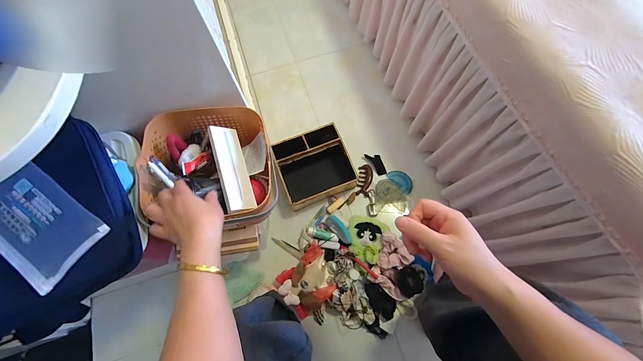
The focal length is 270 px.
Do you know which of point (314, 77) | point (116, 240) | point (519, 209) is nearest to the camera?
point (116, 240)

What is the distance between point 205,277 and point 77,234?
265 mm

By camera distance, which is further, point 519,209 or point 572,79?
point 519,209

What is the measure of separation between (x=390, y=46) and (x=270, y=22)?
0.552 meters

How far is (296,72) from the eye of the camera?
1.041 m

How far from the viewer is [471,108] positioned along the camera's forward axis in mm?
653

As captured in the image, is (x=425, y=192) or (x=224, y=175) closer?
(x=224, y=175)

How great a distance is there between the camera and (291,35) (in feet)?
3.605

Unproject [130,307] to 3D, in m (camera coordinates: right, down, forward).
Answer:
(-0.608, 0.405, 0.864)

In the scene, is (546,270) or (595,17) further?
(546,270)

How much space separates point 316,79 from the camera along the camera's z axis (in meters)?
1.035

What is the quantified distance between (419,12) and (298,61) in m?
0.486

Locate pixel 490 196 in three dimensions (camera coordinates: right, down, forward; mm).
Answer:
(427, 41, 684)

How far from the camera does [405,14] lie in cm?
78.1

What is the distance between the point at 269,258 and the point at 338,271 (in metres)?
0.218

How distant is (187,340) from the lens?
11.27 inches

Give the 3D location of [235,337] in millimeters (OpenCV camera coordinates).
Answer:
(-101, 183, 315)

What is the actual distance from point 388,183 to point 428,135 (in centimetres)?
19.2

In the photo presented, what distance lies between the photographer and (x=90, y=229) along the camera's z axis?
0.430 metres

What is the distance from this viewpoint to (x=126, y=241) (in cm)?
43.9

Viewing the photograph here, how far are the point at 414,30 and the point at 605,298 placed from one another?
0.719 meters

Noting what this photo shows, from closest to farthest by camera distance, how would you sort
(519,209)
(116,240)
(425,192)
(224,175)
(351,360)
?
(116,240)
(224,175)
(519,209)
(351,360)
(425,192)

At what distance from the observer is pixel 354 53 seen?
3.487ft
